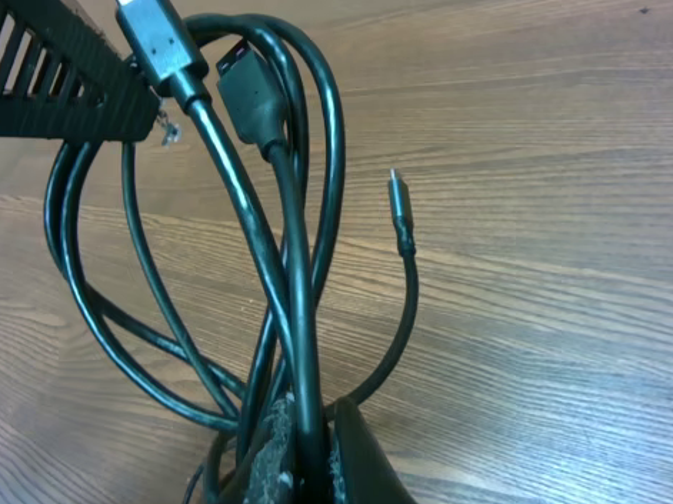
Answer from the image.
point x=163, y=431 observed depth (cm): 41.0
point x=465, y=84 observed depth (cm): 50.2
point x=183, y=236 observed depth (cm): 55.0
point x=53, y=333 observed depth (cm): 54.9
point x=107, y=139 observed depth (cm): 13.5
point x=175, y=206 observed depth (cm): 59.0
